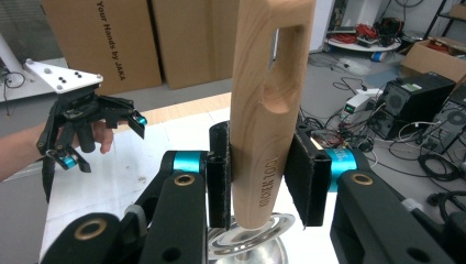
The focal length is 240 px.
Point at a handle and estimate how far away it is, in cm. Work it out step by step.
Position in the image: (269, 112)
Endpoints: (231, 109), (296, 116)
Apparent span = √((296 - 231)² + (116 - 109)²) = 65 px
Physical span ≈ 2.2 cm
Depth = focal length · physical span / apparent span = 240 · 2.2 / 65 = 8.1 cm
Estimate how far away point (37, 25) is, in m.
2.082
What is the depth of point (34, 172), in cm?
125.8
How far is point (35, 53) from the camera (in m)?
2.170
